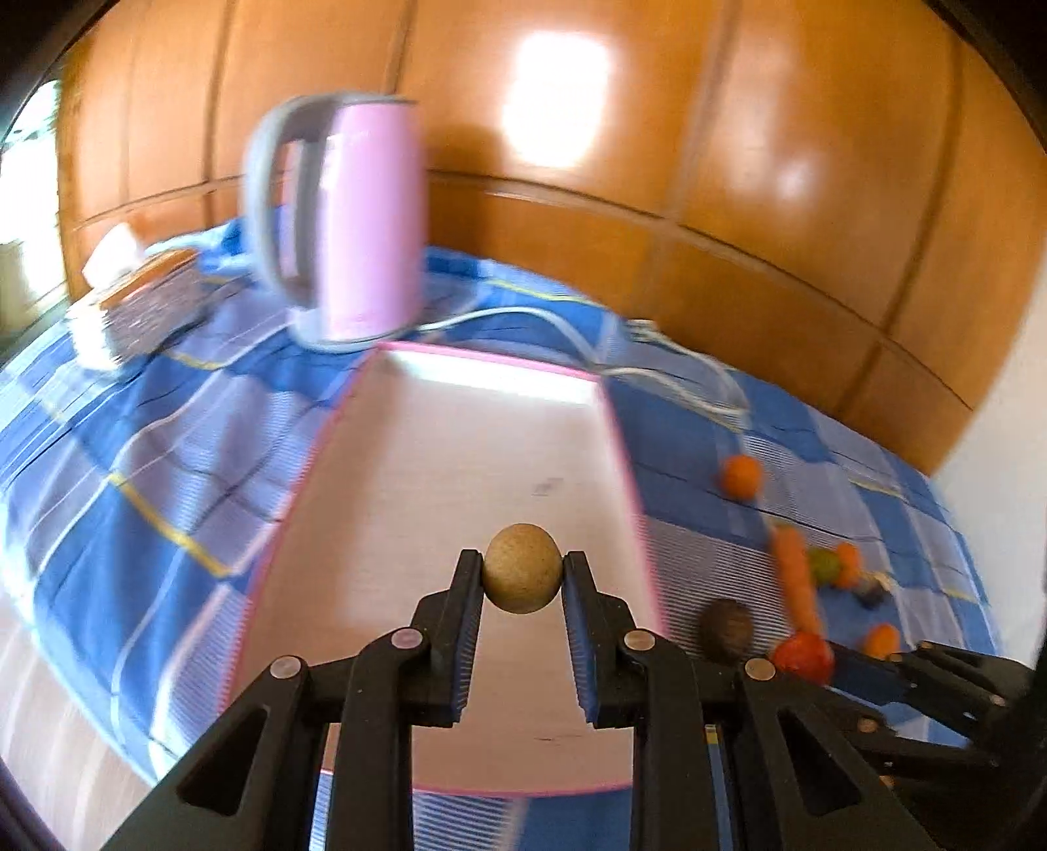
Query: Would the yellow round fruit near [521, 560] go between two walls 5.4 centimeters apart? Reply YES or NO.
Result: YES
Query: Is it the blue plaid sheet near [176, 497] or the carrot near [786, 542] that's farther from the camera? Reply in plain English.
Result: Between the blue plaid sheet near [176, 497] and the carrot near [786, 542], the object deeper in the scene is the carrot.
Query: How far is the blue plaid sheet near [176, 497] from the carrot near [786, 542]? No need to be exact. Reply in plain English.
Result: Between the blue plaid sheet near [176, 497] and the carrot near [786, 542], the distance is 43 centimeters.
